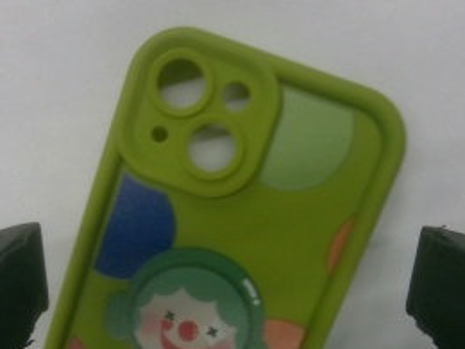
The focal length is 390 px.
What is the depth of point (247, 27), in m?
0.11
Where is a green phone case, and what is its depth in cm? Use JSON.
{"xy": [310, 217], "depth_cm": 10.6}
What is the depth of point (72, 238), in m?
0.13
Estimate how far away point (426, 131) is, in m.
0.11
